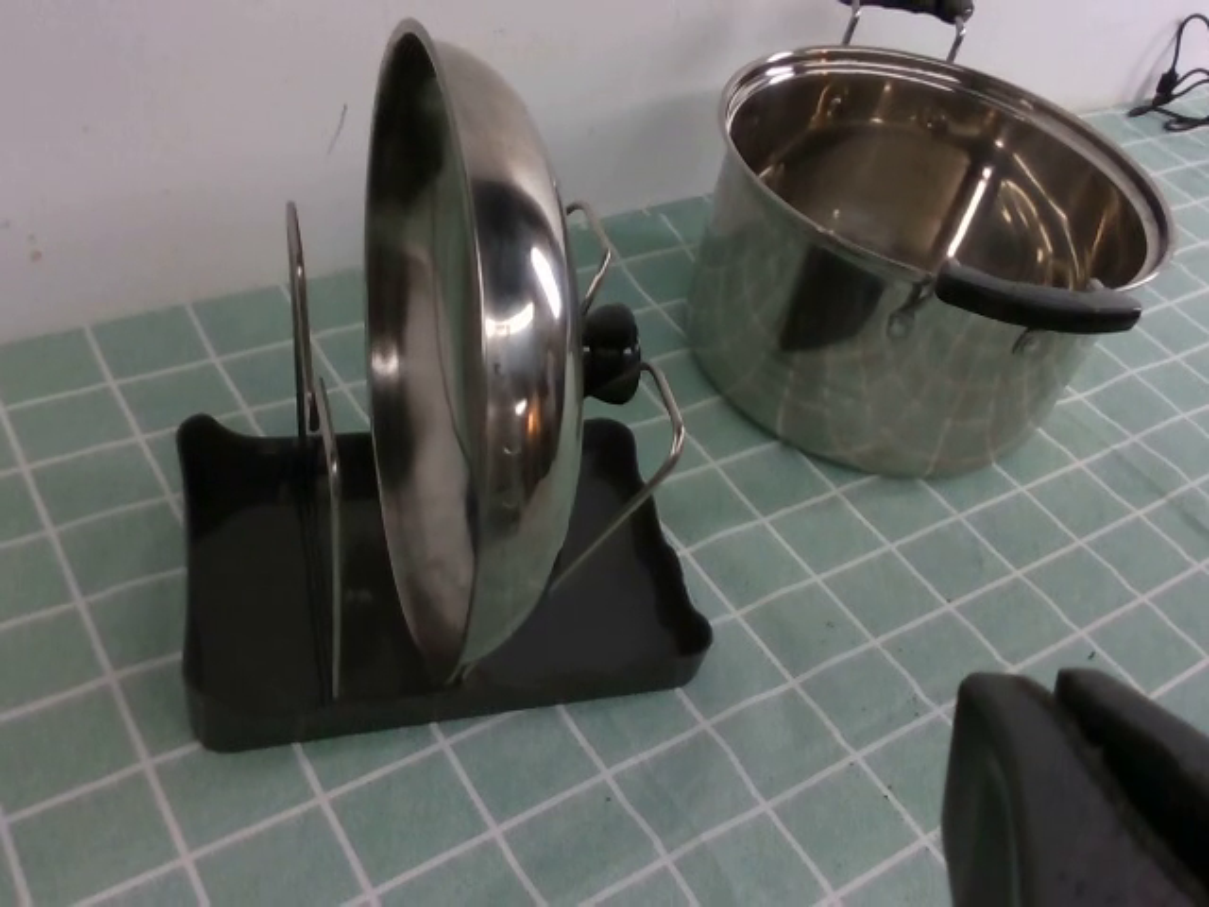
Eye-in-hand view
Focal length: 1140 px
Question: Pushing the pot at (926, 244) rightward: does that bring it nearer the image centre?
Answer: no

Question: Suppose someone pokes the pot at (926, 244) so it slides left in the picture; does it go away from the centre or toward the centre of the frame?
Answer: toward the centre

